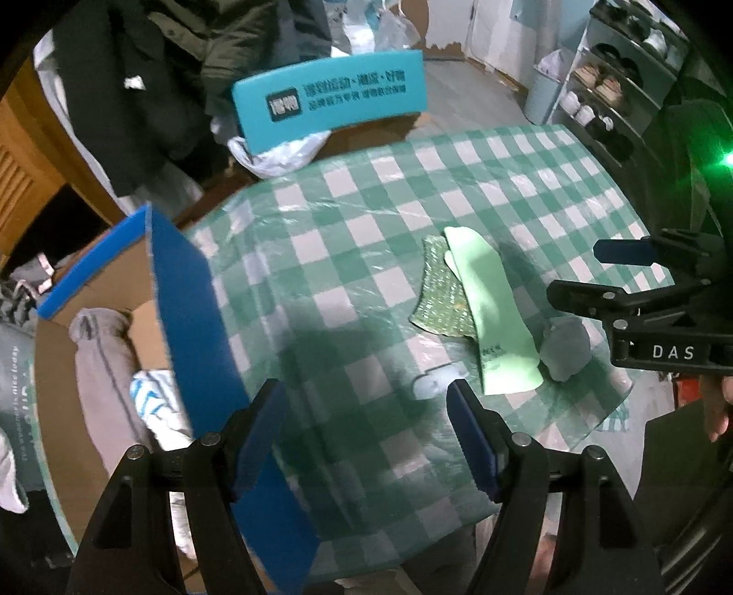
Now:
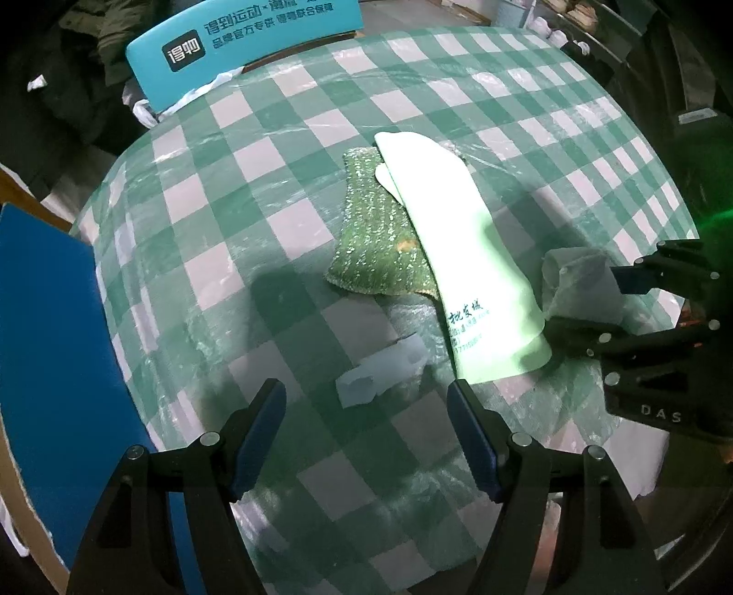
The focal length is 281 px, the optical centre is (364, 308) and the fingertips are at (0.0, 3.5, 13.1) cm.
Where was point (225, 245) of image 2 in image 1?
[343, 288]
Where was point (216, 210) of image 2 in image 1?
[335, 261]
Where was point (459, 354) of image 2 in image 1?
[485, 374]
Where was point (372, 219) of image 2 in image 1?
[441, 288]
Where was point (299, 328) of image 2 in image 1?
[392, 349]
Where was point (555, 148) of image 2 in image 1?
[563, 239]
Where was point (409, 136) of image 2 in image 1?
[466, 231]
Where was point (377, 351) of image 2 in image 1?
[437, 368]
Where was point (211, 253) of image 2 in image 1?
[333, 292]
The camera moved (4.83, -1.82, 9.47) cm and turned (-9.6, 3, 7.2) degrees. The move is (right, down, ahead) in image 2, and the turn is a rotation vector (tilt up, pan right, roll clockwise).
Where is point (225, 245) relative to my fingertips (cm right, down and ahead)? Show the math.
Same point in image 1: (343, 288)
Lens distortion: too large to triangulate
Depth: about 15.3 cm
Right of the camera: about -8.5 cm
Down from the camera: about -3.8 cm
Offset = (right, down, depth) - fingertips = (-8.5, -3.8, 15.3) - (0.0, 3.5, 13.1) = (-8.5, -7.3, 2.2) cm
Between the fingers? no
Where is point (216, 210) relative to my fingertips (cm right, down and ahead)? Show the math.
Same point in image 1: (335, 261)
Lens distortion: too large to triangulate
Depth: about 15.7 cm
Right of the camera: about -9.7 cm
Down from the camera: about -6.4 cm
Offset = (right, down, depth) - fingertips = (-9.7, -6.4, 15.7) - (0.0, 3.5, 13.1) = (-9.7, -9.9, 2.6) cm
Between the fingers? no
